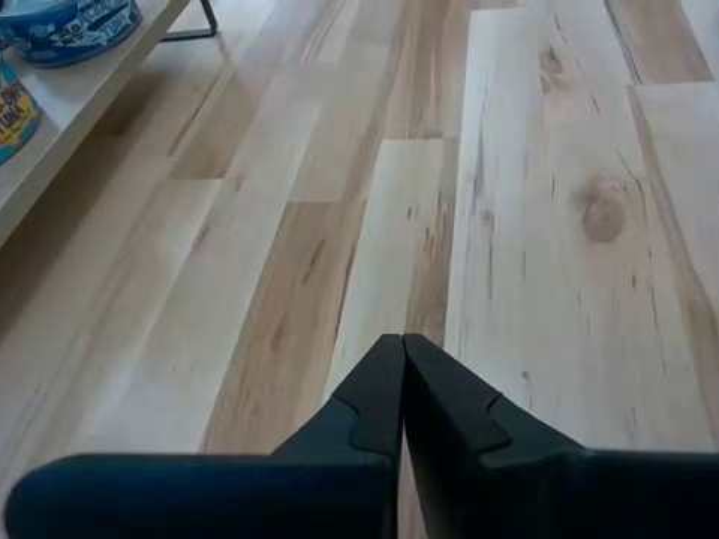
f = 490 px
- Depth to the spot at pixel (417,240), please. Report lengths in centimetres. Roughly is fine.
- About 23 cm.
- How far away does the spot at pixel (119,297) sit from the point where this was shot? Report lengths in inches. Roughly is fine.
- About 9 in.
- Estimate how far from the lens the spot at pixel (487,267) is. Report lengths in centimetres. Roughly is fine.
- About 21 cm.
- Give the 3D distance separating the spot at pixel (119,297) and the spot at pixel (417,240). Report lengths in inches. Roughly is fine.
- About 6 in.
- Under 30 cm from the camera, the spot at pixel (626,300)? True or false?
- True.
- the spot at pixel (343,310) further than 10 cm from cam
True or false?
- True.
